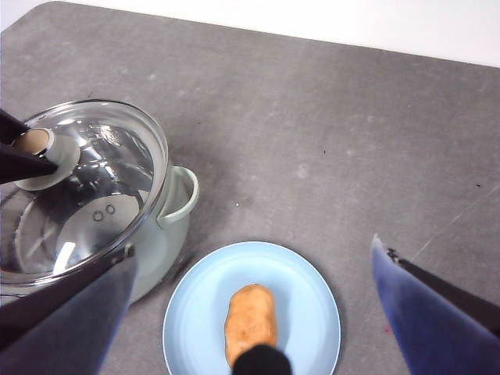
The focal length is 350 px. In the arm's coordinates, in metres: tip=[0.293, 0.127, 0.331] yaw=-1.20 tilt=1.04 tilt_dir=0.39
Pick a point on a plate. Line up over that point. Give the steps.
Plate: pixel (312, 312)
Going straight down, the gripper lands: below the picture
Error right in the picture ~ 0.062 m
Error up in the picture ~ 0.081 m
Picture right, in the arm's axes = (cos(yaw), sin(yaw)) = (cos(-1.20), sin(-1.20)) = (0.362, -0.932)
Picture up, in the arm's axes = (-sin(yaw), cos(yaw)) = (0.932, 0.362)
Move = error right * picture right + error up * picture up = 0.062 * (0.362, -0.932) + 0.081 * (0.932, 0.362) = (0.098, -0.028) m
New position = tip + move = (0.293, 0.127) + (0.098, -0.028) = (0.391, 0.099) m
Distance to move = sqrt(0.098**2 + (-0.028)**2) = 0.102 m
Lined up to begin with (within 0.02 m)? 0.102 >= 0.02, so no
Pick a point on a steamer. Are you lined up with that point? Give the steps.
Steamer: pixel (168, 227)
Going straight down, the gripper lands: below the picture
Error right in the picture ~ -0.106 m
Error up in the picture ~ 0.151 m
Picture right, in the arm's axes = (cos(yaw), sin(yaw)) = (cos(-1.20), sin(-1.20)) = (0.362, -0.932)
Picture up, in the arm's axes = (-sin(yaw), cos(yaw)) = (0.932, 0.362)
Move = error right * picture right + error up * picture up = -0.106 * (0.362, -0.932) + 0.151 * (0.932, 0.362) = (0.102, 0.153) m
New position = tip + move = (0.293, 0.127) + (0.102, 0.153) = (0.395, 0.280) m
Distance to move = sqrt(0.102**2 + 0.153**2) = 0.184 m
Lined up (within 0.02 m)? 0.184 >= 0.02, so no
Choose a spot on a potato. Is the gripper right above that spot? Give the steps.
Potato: pixel (250, 323)
Going straight down, the gripper lands: below the picture
Error right in the picture ~ -0.011 m
Error up in the picture ~ 0.054 m
Picture right, in the arm's axes = (cos(yaw), sin(yaw)) = (cos(-1.20), sin(-1.20)) = (0.362, -0.932)
Picture up, in the arm's axes = (-sin(yaw), cos(yaw)) = (0.932, 0.362)
Move = error right * picture right + error up * picture up = -0.011 * (0.362, -0.932) + 0.054 * (0.932, 0.362) = (0.046, 0.030) m
New position = tip + move = (0.293, 0.127) + (0.046, 0.030) = (0.339, 0.157) m
Distance to move = sqrt(0.046**2 + 0.030**2) = 0.055 m
Lined up (within 0.02 m)? 0.055 >= 0.02, so no
